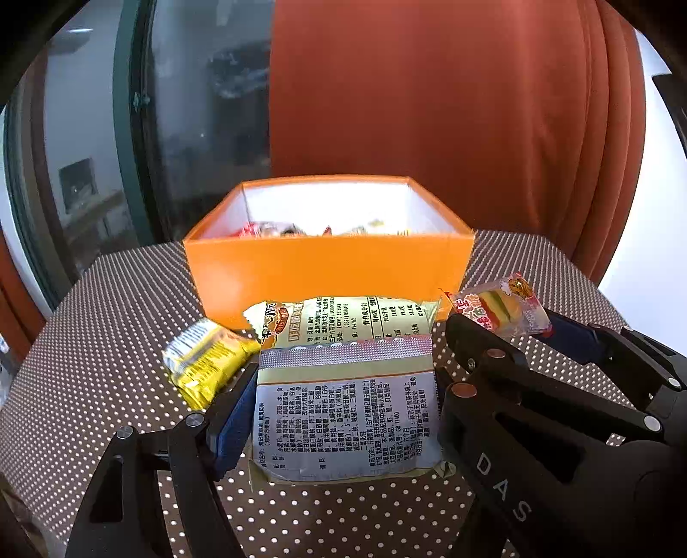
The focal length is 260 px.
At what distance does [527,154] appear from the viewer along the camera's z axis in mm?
443

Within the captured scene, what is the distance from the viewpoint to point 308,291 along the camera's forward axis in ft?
0.829

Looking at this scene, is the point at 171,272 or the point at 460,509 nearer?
the point at 460,509

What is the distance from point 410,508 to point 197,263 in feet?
0.902

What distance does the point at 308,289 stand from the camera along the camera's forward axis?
25.0cm

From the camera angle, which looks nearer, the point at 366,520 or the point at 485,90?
the point at 366,520

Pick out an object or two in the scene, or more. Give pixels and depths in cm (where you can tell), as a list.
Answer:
- large noodle packet (348, 395): 8.8 cm
- dark window (202, 120)
- orange box (326, 271): 23.9 cm
- rust curtain (451, 99): 36.8 cm
- yellow packet (206, 365): 20.9 cm

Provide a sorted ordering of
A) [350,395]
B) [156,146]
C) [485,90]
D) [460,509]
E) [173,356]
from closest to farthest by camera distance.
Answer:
1. [350,395]
2. [460,509]
3. [173,356]
4. [485,90]
5. [156,146]

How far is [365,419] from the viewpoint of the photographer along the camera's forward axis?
0.274 feet

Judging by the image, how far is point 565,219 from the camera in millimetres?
501

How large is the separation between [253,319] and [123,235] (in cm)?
81.8

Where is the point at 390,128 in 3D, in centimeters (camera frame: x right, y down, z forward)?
(8.0, -30.3, 40.6)

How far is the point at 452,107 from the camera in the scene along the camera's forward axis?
380mm

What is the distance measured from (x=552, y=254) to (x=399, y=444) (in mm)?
589

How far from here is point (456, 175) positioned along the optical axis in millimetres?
479

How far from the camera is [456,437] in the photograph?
63mm

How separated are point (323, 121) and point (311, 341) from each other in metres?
0.427

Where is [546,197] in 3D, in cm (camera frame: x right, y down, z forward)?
(53.0, -26.1, 51.7)
